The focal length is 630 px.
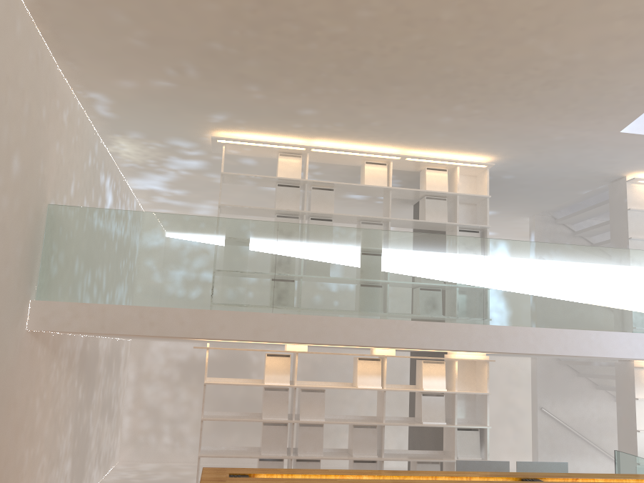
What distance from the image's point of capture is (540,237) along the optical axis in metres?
9.21

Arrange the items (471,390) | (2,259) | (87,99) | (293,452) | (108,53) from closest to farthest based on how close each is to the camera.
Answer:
(2,259) < (108,53) < (87,99) < (293,452) < (471,390)

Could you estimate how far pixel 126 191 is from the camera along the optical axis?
8549 millimetres

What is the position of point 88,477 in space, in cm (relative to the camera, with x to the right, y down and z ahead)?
(-274, 278, 754)

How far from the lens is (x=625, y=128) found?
5822 millimetres

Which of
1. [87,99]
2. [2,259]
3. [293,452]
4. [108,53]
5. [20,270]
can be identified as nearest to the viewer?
[2,259]

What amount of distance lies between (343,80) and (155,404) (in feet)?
22.1

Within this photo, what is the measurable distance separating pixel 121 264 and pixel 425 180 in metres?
3.34

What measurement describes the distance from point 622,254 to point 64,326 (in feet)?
15.7

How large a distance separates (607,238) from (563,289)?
4359 millimetres

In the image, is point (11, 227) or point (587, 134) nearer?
point (11, 227)

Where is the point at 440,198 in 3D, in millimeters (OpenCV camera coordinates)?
(1286, -467, 6817)

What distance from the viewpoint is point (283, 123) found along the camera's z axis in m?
6.06

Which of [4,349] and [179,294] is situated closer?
[4,349]

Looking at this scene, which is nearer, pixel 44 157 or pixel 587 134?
pixel 44 157

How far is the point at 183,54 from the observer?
15.8ft

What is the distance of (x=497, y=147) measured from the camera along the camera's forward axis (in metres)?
6.40

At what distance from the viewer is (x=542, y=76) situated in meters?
4.89

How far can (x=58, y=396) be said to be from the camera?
19.2 ft

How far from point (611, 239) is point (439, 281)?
119 inches

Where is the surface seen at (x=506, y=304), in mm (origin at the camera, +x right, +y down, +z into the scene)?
(1607, 544, 5482)

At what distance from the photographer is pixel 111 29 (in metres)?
4.51

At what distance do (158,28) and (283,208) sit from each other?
2.46 meters
